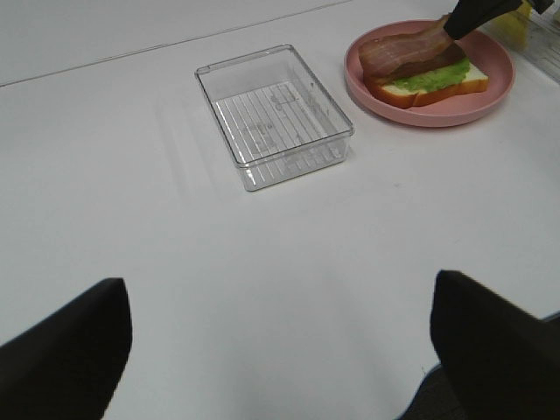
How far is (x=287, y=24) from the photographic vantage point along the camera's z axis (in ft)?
2.296

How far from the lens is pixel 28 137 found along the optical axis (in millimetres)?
553

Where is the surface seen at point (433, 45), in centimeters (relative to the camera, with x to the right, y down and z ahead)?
(19.4, -18.2, 54.5)

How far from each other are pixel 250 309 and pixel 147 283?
10.2cm

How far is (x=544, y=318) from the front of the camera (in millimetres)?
363

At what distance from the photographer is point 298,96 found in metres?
0.574

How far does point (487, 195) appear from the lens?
17.69 inches

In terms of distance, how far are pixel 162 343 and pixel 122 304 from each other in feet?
0.912

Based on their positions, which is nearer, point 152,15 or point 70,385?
point 70,385

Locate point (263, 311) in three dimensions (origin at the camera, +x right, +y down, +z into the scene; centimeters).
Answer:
(-1.3, 10.6, 38.0)

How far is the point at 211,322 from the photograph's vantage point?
37.7 centimetres

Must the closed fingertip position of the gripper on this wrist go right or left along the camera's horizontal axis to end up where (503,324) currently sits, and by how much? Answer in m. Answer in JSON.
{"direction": "right", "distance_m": 0.046}

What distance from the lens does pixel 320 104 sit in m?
0.524

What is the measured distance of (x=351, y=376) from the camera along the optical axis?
340 millimetres

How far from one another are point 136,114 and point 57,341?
52.4 centimetres

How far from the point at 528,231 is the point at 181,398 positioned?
1.137 ft

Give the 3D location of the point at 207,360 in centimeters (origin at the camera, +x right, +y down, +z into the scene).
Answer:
(-5.8, 13.8, 35.5)

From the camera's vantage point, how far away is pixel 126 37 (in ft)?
2.302

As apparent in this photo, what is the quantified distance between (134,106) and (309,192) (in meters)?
0.280

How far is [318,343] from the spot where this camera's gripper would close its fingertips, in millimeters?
258

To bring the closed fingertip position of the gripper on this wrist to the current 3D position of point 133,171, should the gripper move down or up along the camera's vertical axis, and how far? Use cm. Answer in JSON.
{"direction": "up", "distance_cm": 5.4}

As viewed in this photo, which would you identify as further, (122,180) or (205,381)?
(122,180)

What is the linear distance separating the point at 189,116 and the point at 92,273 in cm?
23.7

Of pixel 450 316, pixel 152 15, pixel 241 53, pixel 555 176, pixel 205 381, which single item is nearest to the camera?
pixel 450 316

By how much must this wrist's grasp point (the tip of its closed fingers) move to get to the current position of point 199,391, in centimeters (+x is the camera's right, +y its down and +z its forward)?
(-6.2, 12.5, 21.9)

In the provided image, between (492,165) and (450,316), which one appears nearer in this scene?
(450,316)

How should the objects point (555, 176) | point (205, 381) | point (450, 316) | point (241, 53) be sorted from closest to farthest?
point (450, 316) < point (205, 381) < point (555, 176) < point (241, 53)
